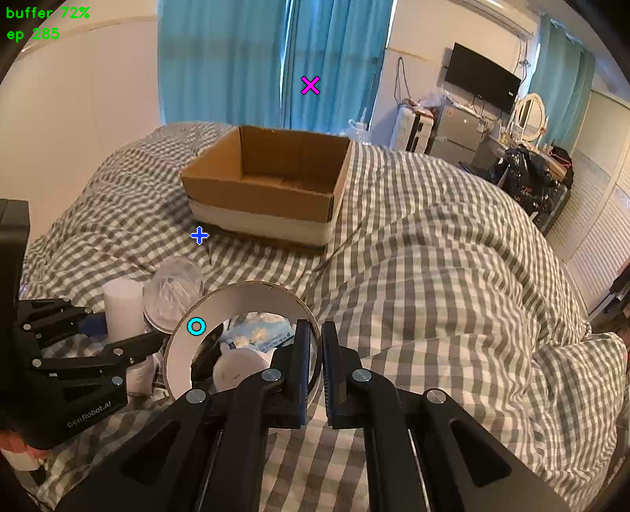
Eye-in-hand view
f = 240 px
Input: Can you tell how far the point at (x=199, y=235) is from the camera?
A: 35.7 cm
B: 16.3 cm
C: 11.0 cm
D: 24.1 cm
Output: A
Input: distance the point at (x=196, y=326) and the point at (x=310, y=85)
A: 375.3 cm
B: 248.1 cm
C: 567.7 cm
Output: B
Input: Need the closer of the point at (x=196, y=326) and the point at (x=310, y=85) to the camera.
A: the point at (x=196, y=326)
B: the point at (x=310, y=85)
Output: A
